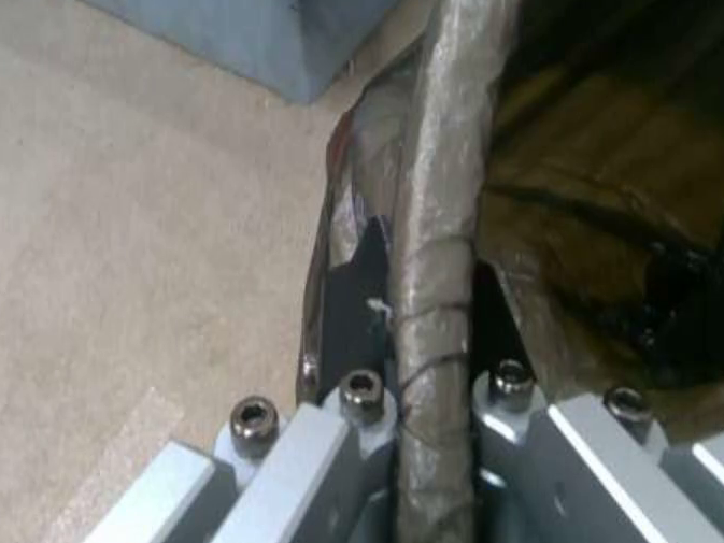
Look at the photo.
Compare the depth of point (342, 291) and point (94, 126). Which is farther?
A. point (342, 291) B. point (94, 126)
B.
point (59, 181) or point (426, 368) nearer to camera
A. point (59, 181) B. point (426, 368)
B.
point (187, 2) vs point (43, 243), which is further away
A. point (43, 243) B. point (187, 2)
B.
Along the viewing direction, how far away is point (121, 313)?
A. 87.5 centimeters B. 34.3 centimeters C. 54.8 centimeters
C.
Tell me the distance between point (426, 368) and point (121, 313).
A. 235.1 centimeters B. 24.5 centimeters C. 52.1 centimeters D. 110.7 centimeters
C.
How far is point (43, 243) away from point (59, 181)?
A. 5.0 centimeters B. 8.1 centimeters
B.
